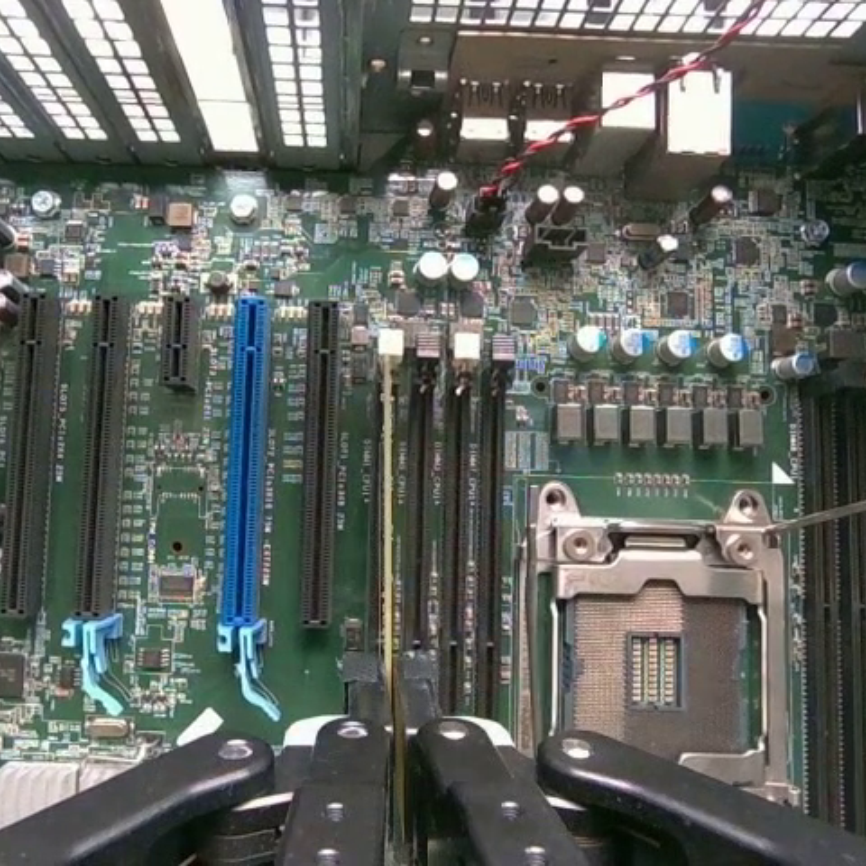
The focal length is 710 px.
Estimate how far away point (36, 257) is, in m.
0.208
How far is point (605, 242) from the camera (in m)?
0.211
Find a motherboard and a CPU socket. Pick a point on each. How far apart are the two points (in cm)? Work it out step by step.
Motherboard: pixel (168, 540), depth: about 20.2 cm
CPU socket: pixel (659, 650), depth: about 19.8 cm
Difference across the image: about 14.2 cm
Depth difference = 20.2 - 19.8 = 0.4 cm
Straight-line distance = sqrt(difference across the image^2 + depth difference^2) = sqrt(14.2^2 + 0.4^2) = 14.2 cm
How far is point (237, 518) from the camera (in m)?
0.194
